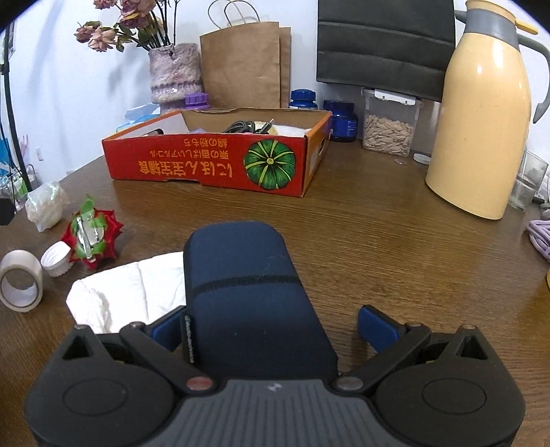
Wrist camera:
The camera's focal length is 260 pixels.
<question>Report the point-to-point distance between the crumpled white paper tissue near x=127, y=292 and the navy fabric-covered oblong case near x=248, y=292. Use a full sentence.</question>
<answer>The direct distance between the crumpled white paper tissue near x=127, y=292 and the navy fabric-covered oblong case near x=248, y=292 works out to 3.6 inches.</answer>
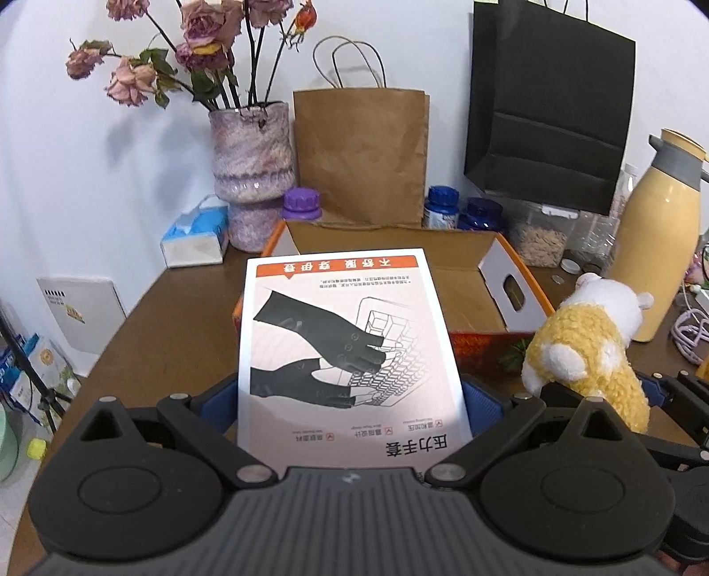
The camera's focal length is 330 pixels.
<question>Report the point-to-point distance between the brown table near x=177, y=319 and the open carton near x=465, y=275. Use a full sentence.</question>
<answer>The direct distance between the brown table near x=177, y=319 and the open carton near x=465, y=275 works out to 16.6 inches.</answer>
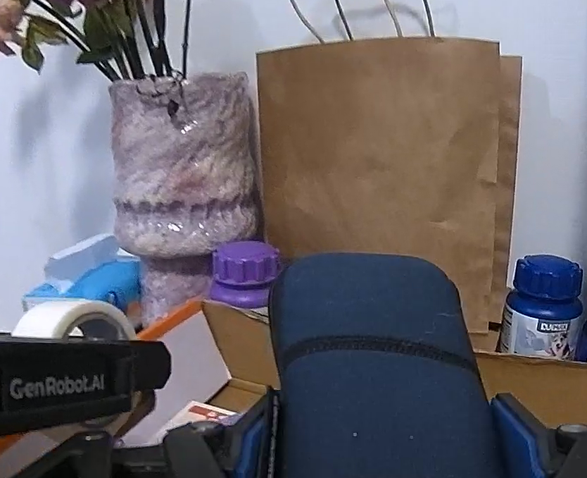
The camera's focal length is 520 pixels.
<question>Report the point-to-point distance between the spot at pixel x=311, y=222 and the navy cloth case near x=390, y=405. Use a full sentence.</question>
<answer>The direct distance between the spot at pixel x=311, y=222 and the navy cloth case near x=390, y=405 works out to 12.1 inches.</answer>
